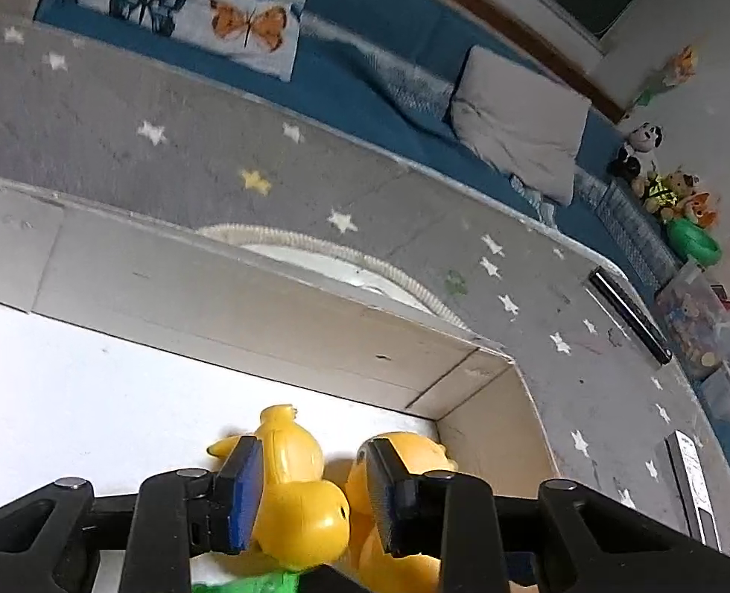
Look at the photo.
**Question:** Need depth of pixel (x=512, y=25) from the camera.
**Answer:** 223 centimeters.

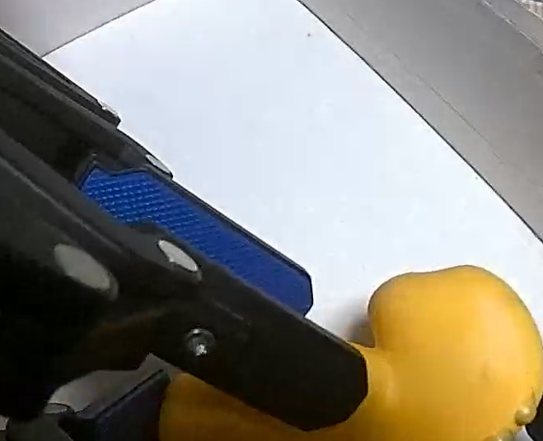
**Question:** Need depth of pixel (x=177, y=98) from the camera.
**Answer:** 25 centimeters.

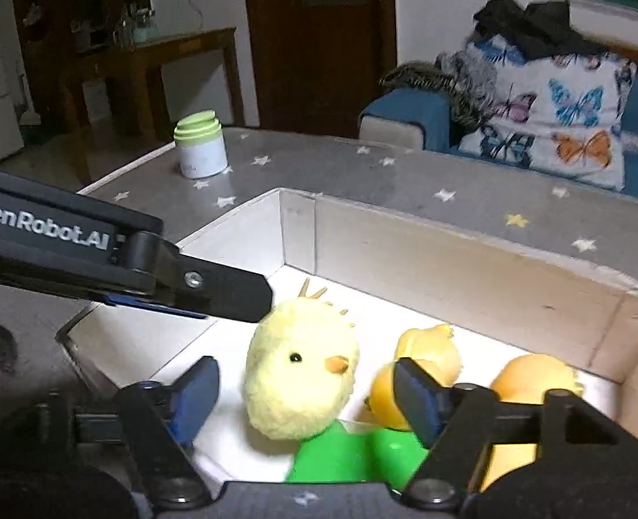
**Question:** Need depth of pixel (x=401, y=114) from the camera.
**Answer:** 121 centimeters.

